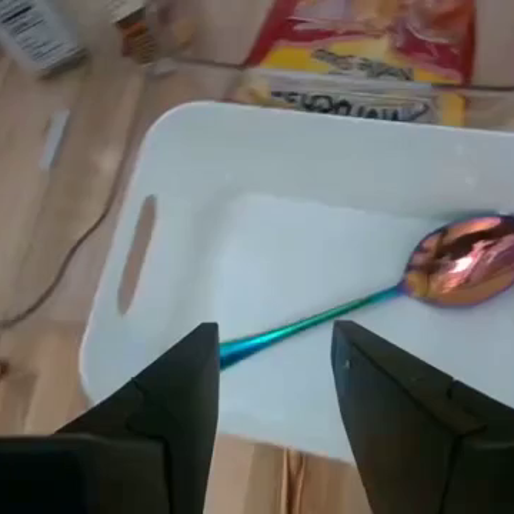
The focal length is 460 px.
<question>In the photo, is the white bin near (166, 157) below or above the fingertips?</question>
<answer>above</answer>
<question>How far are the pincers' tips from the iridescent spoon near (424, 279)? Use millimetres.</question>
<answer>about 150 millimetres</answer>
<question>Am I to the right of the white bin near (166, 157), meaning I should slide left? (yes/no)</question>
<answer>yes</answer>
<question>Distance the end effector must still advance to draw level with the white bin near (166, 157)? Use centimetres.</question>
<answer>about 13.0 centimetres</answer>
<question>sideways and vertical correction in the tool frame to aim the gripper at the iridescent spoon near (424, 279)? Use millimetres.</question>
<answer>83 millimetres to the right and 33 millimetres down</answer>
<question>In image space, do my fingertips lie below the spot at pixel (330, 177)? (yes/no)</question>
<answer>yes</answer>
